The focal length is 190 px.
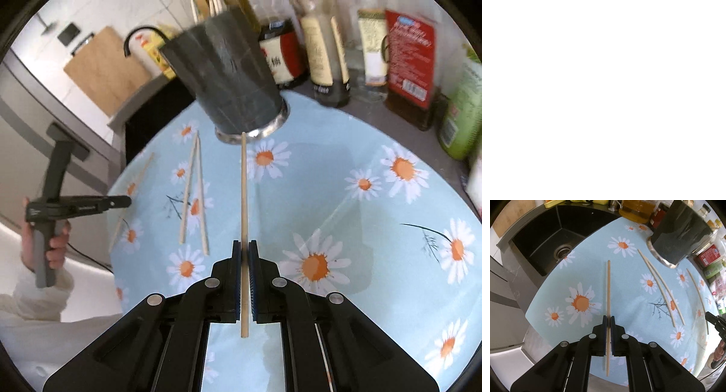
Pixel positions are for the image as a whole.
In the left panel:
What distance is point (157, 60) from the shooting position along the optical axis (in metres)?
0.533

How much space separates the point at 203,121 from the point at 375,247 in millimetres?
318

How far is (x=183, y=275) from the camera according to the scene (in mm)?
188

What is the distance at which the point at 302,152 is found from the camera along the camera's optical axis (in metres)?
0.195

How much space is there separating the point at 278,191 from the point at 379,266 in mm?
123

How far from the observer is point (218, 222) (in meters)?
0.200

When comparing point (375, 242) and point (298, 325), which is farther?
point (375, 242)

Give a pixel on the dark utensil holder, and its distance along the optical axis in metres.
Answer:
[229,76], 0.158 metres

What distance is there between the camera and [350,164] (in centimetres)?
16.4

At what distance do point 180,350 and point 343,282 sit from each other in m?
0.133

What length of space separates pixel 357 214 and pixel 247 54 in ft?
0.622

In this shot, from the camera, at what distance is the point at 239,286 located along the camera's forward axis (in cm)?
8.2

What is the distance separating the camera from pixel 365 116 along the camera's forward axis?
17.8 cm

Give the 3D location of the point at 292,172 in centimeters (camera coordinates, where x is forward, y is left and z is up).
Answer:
(19.0, -5.5, 3.0)

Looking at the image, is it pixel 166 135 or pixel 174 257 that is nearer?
pixel 174 257

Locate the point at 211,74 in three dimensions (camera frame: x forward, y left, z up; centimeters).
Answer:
(15.5, 3.0, 12.7)

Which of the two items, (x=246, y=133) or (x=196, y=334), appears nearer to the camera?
(x=196, y=334)

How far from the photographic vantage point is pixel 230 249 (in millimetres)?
180
